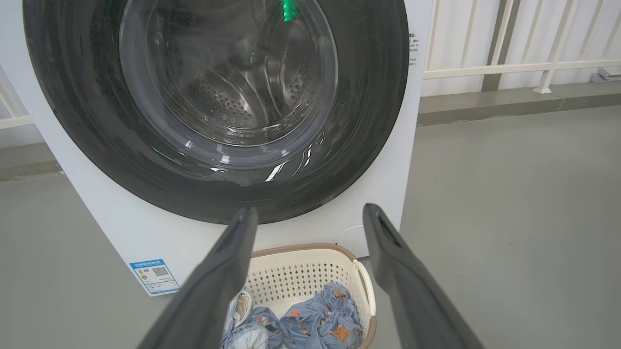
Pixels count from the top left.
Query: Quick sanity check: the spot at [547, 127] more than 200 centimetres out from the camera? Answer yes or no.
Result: no
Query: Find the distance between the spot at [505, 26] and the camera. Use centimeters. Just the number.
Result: 127.1
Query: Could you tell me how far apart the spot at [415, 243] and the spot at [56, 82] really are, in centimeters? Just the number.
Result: 75.0
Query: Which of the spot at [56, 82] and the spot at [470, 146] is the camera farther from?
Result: spot at [470, 146]
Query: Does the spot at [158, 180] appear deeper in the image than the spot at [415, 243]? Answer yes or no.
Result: no
